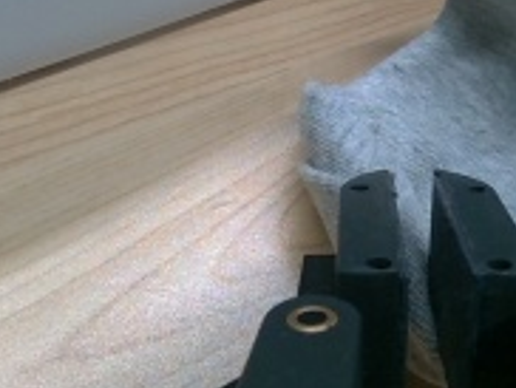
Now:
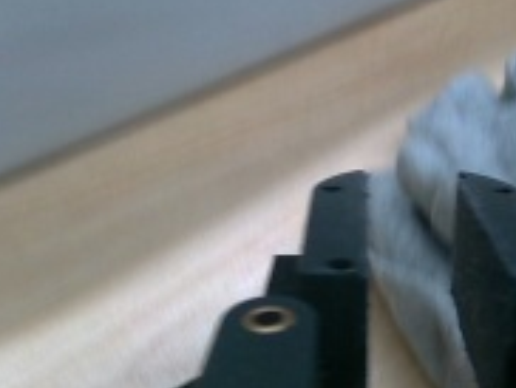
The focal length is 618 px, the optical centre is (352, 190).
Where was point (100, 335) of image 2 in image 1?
[29, 300]
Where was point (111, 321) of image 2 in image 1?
[44, 283]
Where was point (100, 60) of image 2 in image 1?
out of view
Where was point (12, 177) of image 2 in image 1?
out of view
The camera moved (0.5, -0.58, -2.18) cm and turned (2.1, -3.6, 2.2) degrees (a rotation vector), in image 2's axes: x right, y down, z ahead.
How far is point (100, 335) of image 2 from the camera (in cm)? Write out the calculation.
Match in image 1: (29, 300)
Lens distortion: small
Corrected for the turn = (29, 300) rotated by (-2.1, 3.6, -2.2) degrees = (79, 331)
Shift in x = 79 - 100 = -21 px
Pixels from centre = 79 - 352 = -273 px
Depth = (focal length * move right - pixels from centre * move ahead) / shift = (618 * 0.5 - (-273) * (-2.18)) / (-21) = (309 - 595.14) / (-21) = -286.14 / (-21) = 13.6 cm
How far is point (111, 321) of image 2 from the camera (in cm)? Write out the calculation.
Match in image 1: (44, 283)
Lens distortion: small
Corrected for the turn = (44, 283) rotated by (-2.1, 3.6, -2.2) degrees = (93, 314)
Shift in x = 93 - 111 = -18 px
Pixels from centre = 93 - 352 = -259 px
Depth = (focal length * move right - pixels from centre * move ahead) / shift = (618 * 0.5 - (-259) * (-2.18)) / (-18) = (309 - 564.62) / (-18) = -255.62 / (-18) = 14.2 cm
